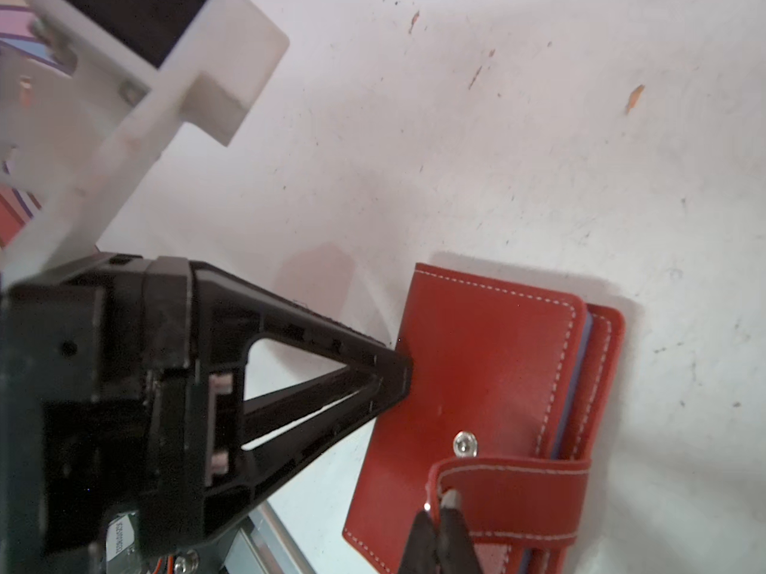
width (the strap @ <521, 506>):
2 cm
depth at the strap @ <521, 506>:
11 cm
